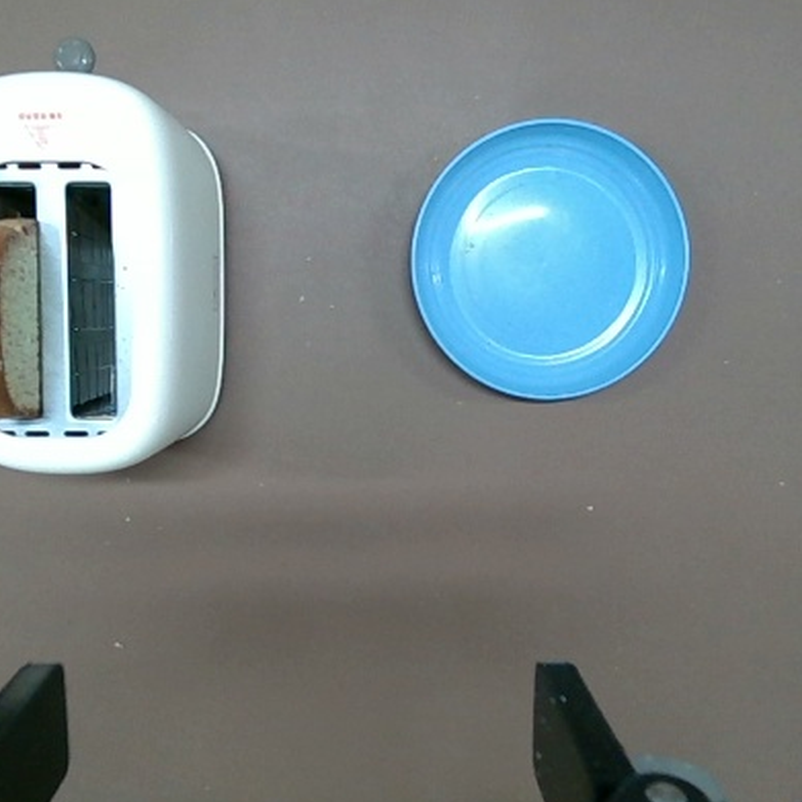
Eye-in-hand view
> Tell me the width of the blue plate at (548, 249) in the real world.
~19.6cm
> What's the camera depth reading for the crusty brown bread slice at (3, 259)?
~39.0cm
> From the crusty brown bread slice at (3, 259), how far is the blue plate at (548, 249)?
~37.0cm
